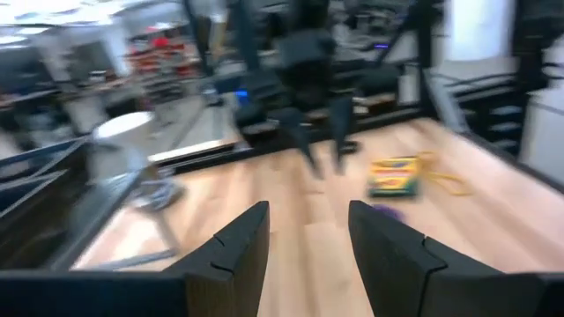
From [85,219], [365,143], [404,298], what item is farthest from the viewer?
[365,143]

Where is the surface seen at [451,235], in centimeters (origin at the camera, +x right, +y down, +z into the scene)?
(19.6, 8.7, 33.2)

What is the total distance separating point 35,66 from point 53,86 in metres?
0.284

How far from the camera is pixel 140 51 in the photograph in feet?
13.787

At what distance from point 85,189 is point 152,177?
210 millimetres

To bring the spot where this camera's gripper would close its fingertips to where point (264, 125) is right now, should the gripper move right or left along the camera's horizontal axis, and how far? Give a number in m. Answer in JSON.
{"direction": "left", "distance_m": 0.032}

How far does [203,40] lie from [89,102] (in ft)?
12.970

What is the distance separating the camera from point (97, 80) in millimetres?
4071

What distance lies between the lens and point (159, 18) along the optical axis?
4.129m

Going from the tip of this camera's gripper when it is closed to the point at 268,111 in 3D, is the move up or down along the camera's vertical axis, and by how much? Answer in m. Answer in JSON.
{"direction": "up", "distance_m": 0.072}

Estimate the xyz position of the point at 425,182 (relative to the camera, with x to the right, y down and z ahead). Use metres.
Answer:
(0.215, 0.032, 0.433)

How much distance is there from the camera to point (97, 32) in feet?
12.953

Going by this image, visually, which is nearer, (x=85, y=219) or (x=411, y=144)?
(x=85, y=219)

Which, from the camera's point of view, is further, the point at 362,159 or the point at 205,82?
the point at 205,82

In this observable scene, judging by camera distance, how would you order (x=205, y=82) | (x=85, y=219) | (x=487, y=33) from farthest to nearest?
(x=487, y=33) > (x=205, y=82) > (x=85, y=219)

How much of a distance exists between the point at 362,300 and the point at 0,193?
1.166 feet

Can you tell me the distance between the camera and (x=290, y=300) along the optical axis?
303mm

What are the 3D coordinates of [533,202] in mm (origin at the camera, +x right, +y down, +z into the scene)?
(307, 51, 347)

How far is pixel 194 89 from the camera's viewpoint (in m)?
4.608

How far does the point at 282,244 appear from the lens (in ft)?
1.260

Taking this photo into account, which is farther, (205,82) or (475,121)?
(205,82)

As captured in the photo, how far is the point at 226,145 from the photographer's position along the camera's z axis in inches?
28.29

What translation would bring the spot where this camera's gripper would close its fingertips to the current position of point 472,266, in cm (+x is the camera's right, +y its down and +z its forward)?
(3.0, 0.3, -4.9)

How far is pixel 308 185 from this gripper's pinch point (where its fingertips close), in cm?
39.3

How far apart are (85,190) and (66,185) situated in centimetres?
3.5

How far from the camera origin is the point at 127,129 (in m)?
0.487

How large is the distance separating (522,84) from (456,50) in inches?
146.71
